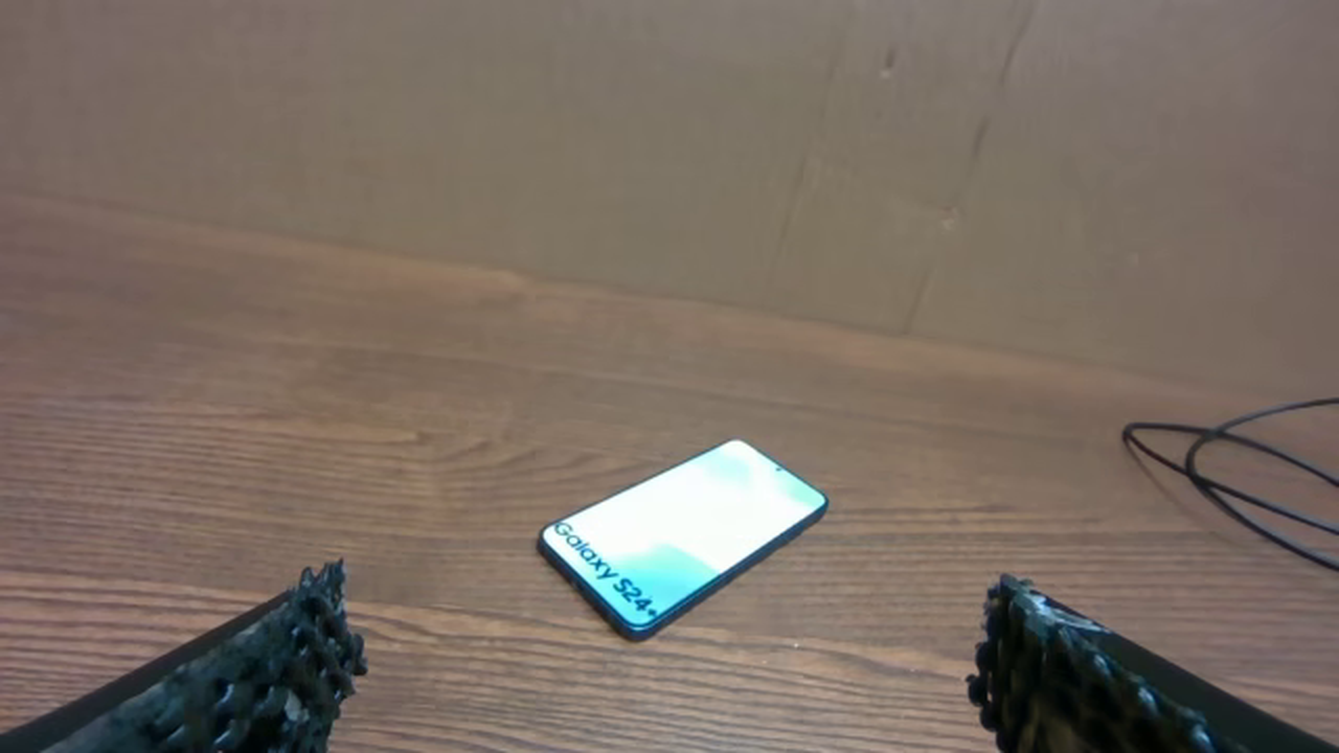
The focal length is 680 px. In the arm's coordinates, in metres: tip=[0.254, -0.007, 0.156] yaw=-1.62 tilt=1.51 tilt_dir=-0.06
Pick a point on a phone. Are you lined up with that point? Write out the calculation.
Phone: at (657, 544)
Spot straight below the gripper: below the image
Error right in the image: about 0.030 m
Error up in the image: about 0.184 m
Image right, in the arm's axes = (cos(yaw), sin(yaw)) = (cos(-1.62), sin(-1.62)) = (-0.049, -0.999)
Image up, in the arm's axes = (-sin(yaw), cos(yaw)) = (0.999, -0.049)
Move = error right * image right + error up * image up = 0.030 * (-0.049, -0.999) + 0.184 * (0.999, -0.049) = (0.182, -0.039) m
New position = tip + move = (0.254, -0.007) + (0.182, -0.039) = (0.436, -0.046) m
Distance to move = sqrt(0.182^2 + (-0.039)^2) = 0.186 m
Lined up (within 0.02 m)? 0.186 >= 0.02, so no
